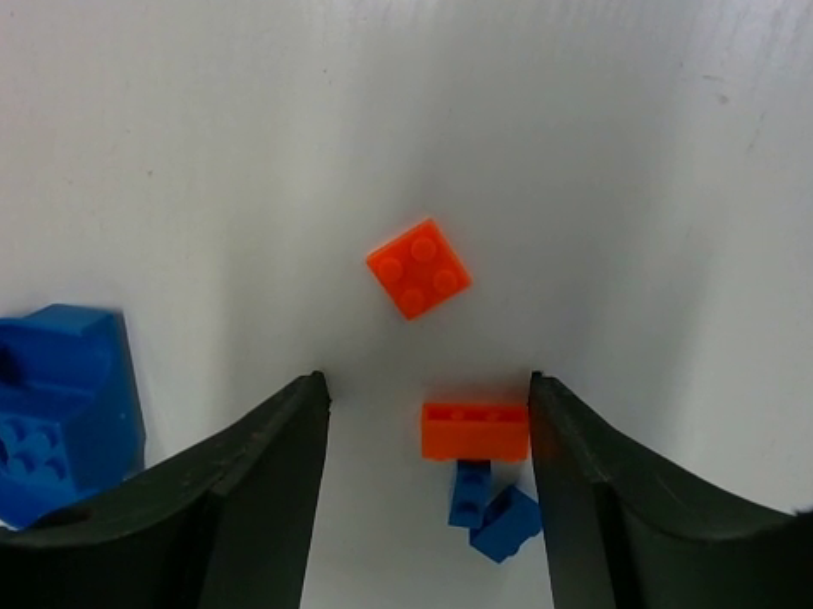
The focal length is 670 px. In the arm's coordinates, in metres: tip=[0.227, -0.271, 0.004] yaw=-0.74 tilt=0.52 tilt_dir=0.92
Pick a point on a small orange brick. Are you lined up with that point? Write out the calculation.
Small orange brick: at (417, 268)
Going straight down, the gripper lands at: (425, 388)
Error right in the image ≈ -0.001 m
Error up in the image ≈ 0.029 m
Image right, in the arm's axes = (cos(yaw), sin(yaw)) = (cos(-0.74), sin(-0.74)) = (0.738, -0.674)
Image up, in the arm's axes = (-sin(yaw), cos(yaw)) = (0.674, 0.738)
Move = error right × image right + error up × image up = -0.001 × (0.738, -0.674) + 0.029 × (0.674, 0.738) = (0.019, 0.022) m
Target = tip + move = (0.227, -0.271) + (0.019, 0.022) = (0.246, -0.249) m
Distance to move = √(0.019² + 0.022²) = 0.029 m
Lined up (within 0.02 m)? 0.029 ≥ 0.02, so no
